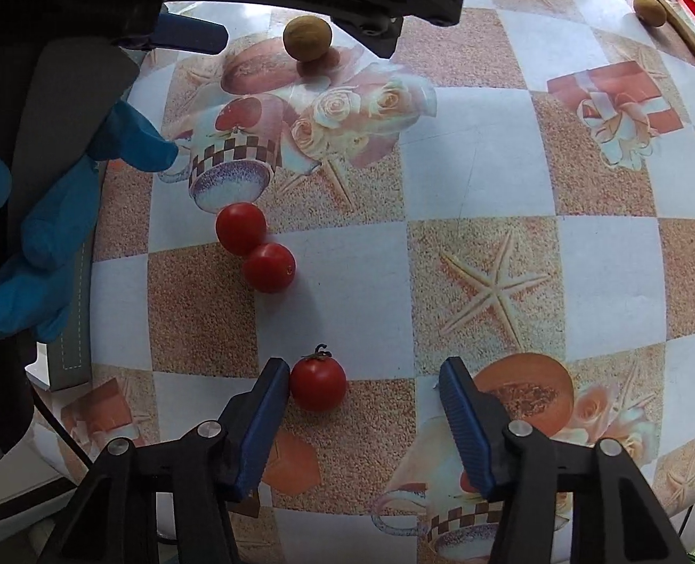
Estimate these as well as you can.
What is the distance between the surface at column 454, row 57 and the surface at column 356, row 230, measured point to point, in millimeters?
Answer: 100 mm
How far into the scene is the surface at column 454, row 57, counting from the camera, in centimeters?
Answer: 12.6 cm
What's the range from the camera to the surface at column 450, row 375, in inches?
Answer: 4.0 in
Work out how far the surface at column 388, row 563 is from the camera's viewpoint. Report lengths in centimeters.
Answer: 11.2 cm
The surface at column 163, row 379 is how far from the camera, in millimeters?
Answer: 144 mm
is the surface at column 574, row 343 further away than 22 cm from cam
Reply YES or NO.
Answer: NO
